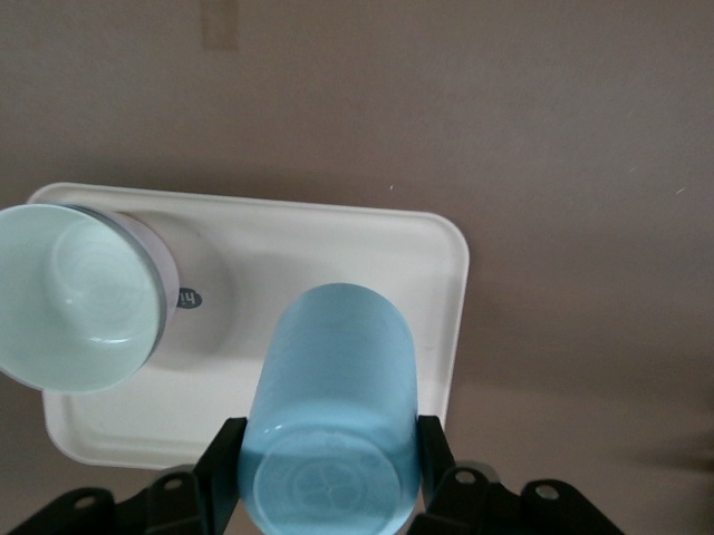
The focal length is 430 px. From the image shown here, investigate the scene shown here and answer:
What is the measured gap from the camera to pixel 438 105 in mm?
281

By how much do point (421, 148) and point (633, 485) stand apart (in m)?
0.331

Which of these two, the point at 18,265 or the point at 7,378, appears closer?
the point at 18,265

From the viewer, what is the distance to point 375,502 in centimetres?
13.0

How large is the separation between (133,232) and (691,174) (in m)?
0.367

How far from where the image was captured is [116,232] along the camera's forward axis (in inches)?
9.67

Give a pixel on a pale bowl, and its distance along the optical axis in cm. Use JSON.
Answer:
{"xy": [73, 294], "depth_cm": 29.8}

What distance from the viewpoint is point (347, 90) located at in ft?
0.912

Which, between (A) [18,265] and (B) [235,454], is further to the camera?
(A) [18,265]

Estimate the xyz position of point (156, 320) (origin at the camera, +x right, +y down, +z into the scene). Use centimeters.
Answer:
(-12.2, 2.9, 25.7)

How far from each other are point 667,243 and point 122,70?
38.8cm

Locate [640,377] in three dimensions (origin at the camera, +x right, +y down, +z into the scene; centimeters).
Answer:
(21.8, 8.2, 33.3)

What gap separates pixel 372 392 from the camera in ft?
0.448

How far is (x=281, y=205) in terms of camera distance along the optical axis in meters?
0.297

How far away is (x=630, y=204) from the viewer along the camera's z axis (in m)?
0.298

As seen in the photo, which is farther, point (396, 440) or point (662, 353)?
point (662, 353)

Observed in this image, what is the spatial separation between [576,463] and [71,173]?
442 millimetres

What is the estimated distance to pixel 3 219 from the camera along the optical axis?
9.75 inches

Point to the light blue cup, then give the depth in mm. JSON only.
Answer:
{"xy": [331, 407], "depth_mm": 128}
